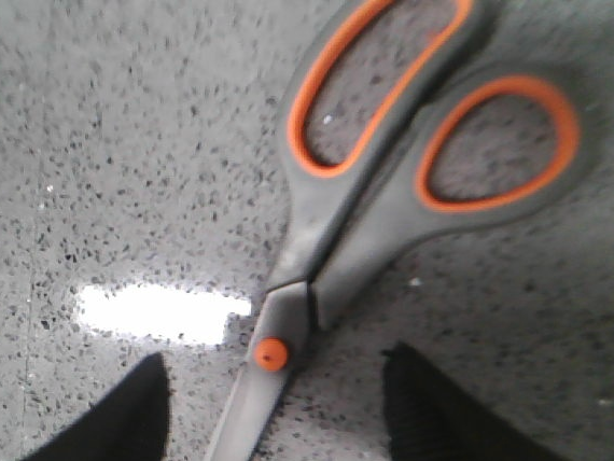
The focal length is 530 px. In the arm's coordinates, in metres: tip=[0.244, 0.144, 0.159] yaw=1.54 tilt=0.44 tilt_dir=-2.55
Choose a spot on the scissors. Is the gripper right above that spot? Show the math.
Scissors: at (329, 261)
Where the gripper would land: (325, 346)
Error right in the picture ≈ 0.003 m
Error up in the picture ≈ 0.027 m
Picture right, in the arm's axes = (cos(yaw), sin(yaw)) = (cos(1.54), sin(1.54)) = (0.031, 1.000)
Picture up, in the arm's axes = (-sin(yaw), cos(yaw)) = (-1.000, 0.031)
Move = error right * picture right + error up * picture up = 0.003 * (0.031, 1.000) + 0.027 * (-1.000, 0.031) = (-0.027, 0.004) m
Goal = tip + move = (0.244, 0.144) + (-0.027, 0.004) = (0.217, 0.148) m
Distance to move = sqrt((-0.027)^2 + 0.004^2) = 0.027 m
Lined up (within 0.02 m)? 0.027 >= 0.02, so no
